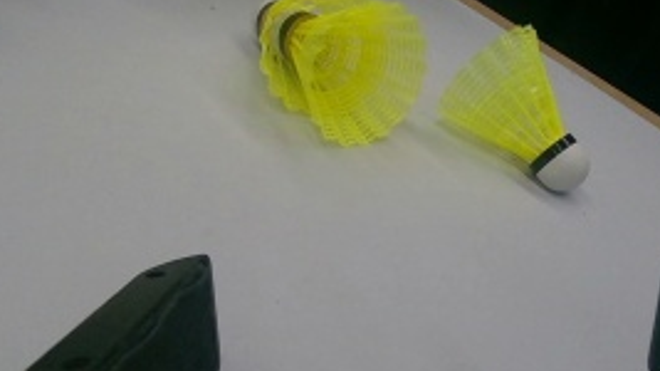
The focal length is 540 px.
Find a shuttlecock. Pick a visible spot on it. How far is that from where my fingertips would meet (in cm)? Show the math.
Where the fingertips would meet: pixel (429, 288), depth ~ 11.2 cm
Shuttlecock: pixel (342, 38), depth ~ 25.6 cm
Ahead = object depth - fingertip depth = 25.6 - 11.2 = 14.4 cm
Right of the fingertips ~ -3.0 cm
Down from the fingertips ~ -10.9 cm
Distance = sqrt(ahead**2 + right**2 + down**2) = sqrt(14.4**2 + (-3.0)**2 + (-10.9)**2) = 18.3 cm
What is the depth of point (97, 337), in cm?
6.9
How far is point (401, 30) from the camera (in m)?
0.25
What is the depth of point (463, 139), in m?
0.30
